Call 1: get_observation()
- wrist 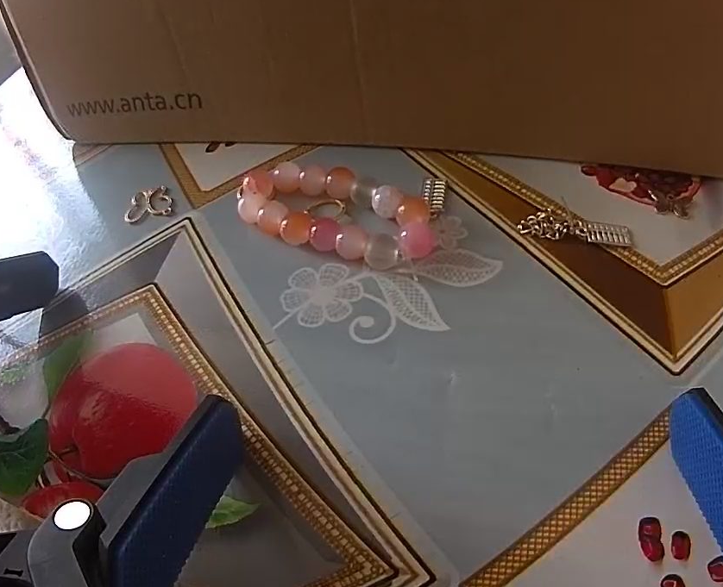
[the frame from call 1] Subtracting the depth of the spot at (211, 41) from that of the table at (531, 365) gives -0.046m.
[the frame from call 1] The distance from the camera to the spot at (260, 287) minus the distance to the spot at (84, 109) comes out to -0.062m.
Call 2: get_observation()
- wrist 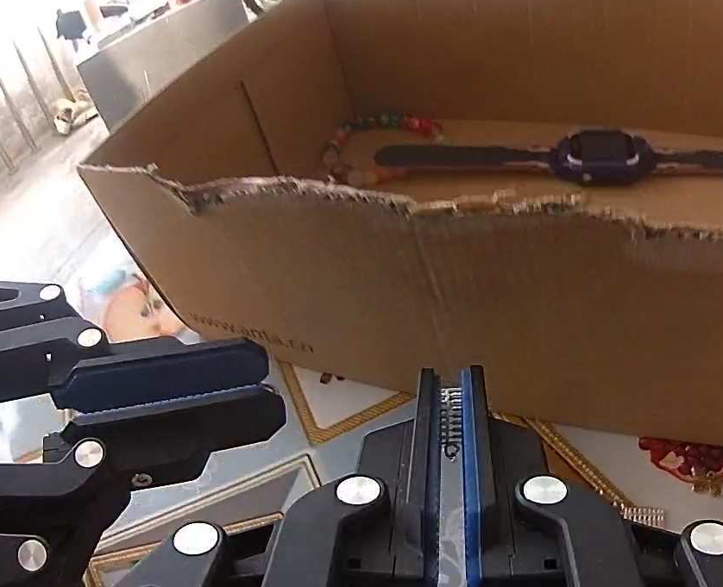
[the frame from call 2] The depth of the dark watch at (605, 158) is 0.273m.
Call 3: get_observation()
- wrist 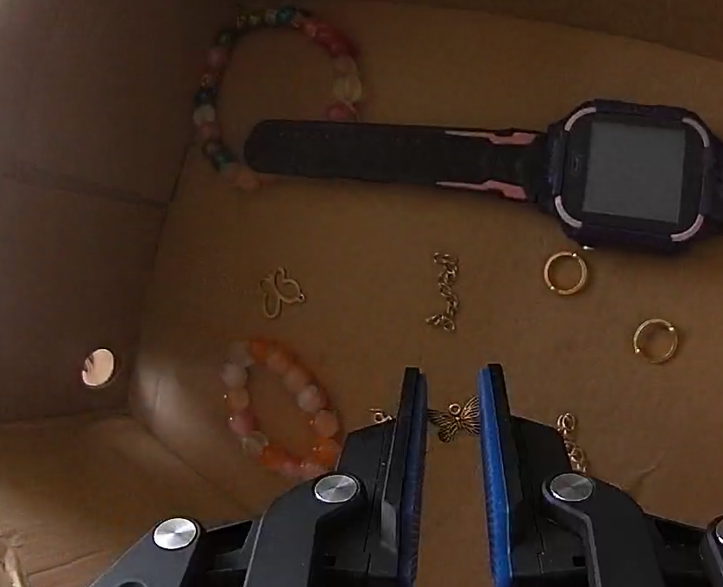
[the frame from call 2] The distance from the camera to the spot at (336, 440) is 0.220m.
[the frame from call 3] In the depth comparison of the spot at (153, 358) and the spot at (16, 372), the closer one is the spot at (16, 372).
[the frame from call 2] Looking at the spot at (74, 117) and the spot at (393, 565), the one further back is the spot at (74, 117).
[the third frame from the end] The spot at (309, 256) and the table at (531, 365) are 0.102m apart.
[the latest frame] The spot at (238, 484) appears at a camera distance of 0.224m.
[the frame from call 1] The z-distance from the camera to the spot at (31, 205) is 0.290m.
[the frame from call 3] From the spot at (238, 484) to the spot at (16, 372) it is 0.118m.
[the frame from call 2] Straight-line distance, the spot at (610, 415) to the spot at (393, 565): 0.133m.
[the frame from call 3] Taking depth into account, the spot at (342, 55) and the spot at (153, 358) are 0.166m apart.
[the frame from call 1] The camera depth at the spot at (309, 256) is 0.225m.
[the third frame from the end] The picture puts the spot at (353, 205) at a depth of 0.235m.
